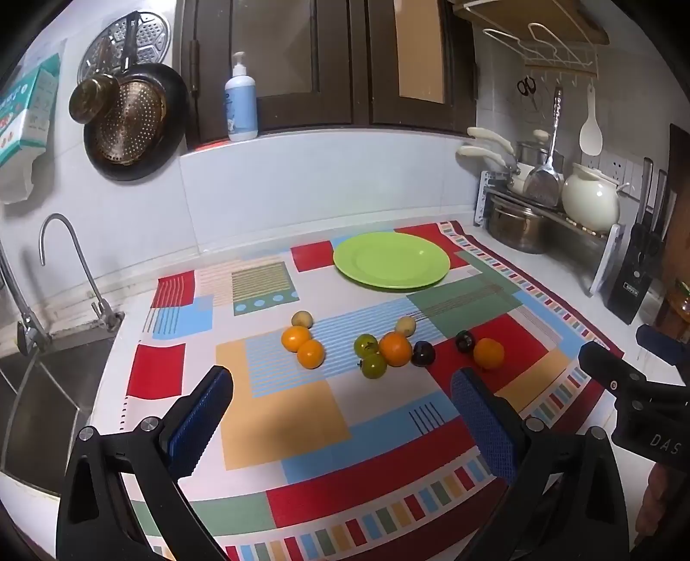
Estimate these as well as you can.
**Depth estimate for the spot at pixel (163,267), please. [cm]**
44.2 centimeters.

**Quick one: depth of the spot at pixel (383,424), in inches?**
9.2 inches.

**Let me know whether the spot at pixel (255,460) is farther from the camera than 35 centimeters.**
No.

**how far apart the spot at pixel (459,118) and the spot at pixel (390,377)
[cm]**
69.5 centimeters.

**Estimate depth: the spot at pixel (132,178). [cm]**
33.1 centimeters.

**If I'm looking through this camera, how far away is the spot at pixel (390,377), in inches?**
11.1 inches.

